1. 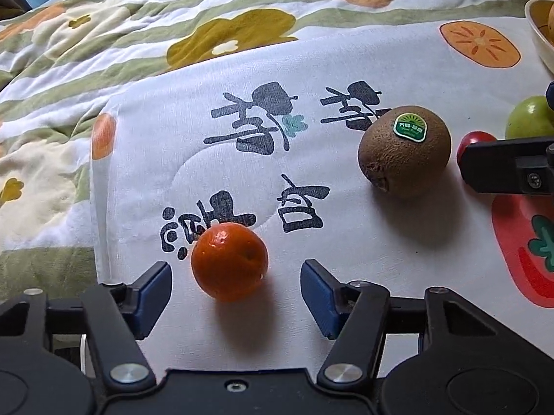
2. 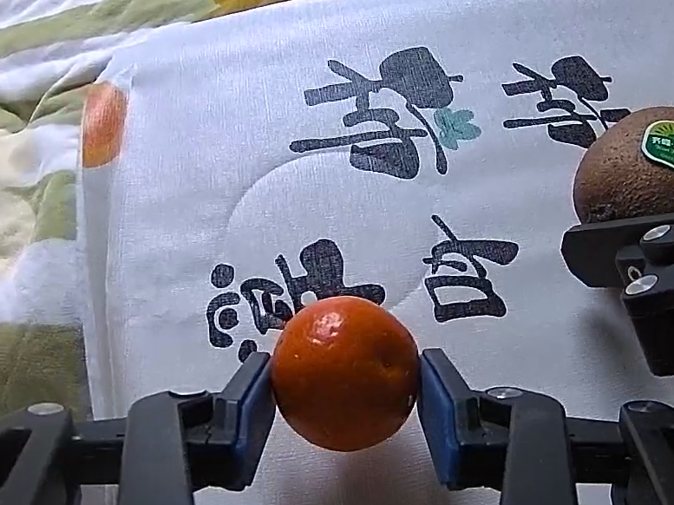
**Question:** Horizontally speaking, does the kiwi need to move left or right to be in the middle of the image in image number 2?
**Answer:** left

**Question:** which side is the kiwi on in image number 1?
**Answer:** right

